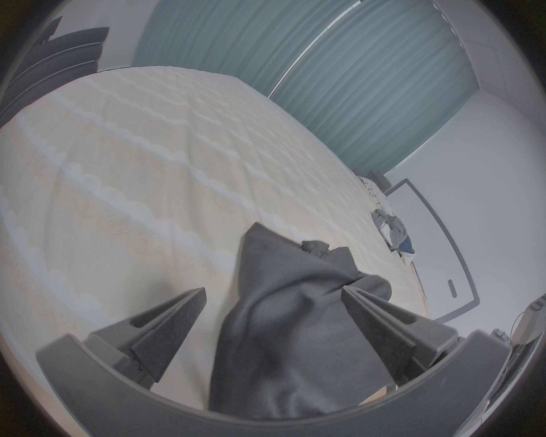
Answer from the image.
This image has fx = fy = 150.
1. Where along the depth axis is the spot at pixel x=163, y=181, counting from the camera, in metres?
0.119
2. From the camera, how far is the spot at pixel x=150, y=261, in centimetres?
8.3
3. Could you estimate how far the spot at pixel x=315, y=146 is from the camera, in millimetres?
763
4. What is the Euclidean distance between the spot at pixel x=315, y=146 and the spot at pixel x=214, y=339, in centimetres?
88.8
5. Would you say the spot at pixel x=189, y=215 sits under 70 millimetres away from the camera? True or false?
False
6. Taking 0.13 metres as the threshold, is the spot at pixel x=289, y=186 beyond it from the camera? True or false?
True
